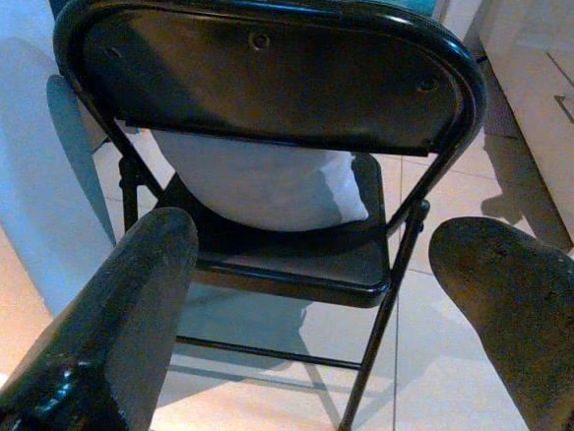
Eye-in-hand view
How far off is pixel (124, 107) from whoever took this picture?
44 centimeters
How far off is pixel (319, 355) from whoever took this picture?
87 centimeters
How far off is pixel (291, 424) from whoever took this picture?
76 centimeters
